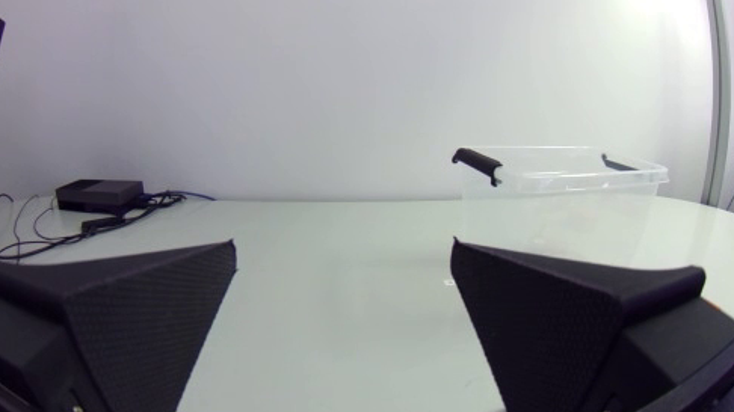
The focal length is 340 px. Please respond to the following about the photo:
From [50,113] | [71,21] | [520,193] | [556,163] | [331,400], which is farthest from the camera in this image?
[50,113]

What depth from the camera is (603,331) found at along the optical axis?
1.80 inches

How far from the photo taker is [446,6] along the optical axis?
0.678 meters

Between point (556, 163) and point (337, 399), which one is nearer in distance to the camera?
point (337, 399)

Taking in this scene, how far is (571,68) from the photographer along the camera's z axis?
74.2cm

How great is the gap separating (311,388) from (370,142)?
1.927 ft

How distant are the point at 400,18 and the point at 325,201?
1.520ft

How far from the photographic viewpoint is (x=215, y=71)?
69.1cm

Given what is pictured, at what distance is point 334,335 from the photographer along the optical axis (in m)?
0.356

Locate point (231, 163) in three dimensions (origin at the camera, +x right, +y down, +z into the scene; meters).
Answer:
(-0.322, -0.096, 0.767)

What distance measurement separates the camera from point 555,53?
0.727 m

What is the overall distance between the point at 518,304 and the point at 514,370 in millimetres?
18

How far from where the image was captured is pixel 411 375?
0.298 m

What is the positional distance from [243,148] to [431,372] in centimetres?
64.5

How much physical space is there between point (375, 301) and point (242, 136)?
0.524 m

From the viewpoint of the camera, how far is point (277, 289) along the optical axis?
0.438 m

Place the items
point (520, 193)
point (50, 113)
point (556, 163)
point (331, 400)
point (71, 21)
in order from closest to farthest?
point (331, 400), point (520, 193), point (556, 163), point (71, 21), point (50, 113)

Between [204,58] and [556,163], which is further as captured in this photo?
[204,58]

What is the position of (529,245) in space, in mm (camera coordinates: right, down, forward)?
(171, 45, 333)

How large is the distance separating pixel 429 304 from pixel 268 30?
0.647 m

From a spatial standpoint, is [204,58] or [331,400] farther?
[204,58]

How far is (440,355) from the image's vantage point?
32.4 centimetres

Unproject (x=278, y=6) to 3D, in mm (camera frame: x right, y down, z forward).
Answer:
(-195, -443, 654)
